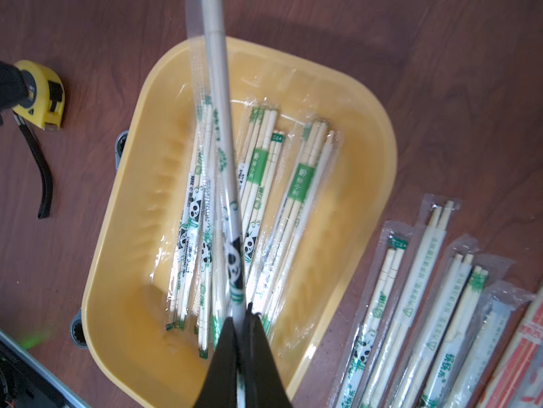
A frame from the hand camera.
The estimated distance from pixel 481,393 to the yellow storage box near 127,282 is 30 centimetres.
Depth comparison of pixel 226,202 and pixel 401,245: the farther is pixel 401,245.
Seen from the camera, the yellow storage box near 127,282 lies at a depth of 20 centimetres.
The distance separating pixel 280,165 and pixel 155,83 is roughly 11 centimetres.
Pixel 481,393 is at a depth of 19 centimetres.
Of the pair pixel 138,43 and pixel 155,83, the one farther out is pixel 138,43.
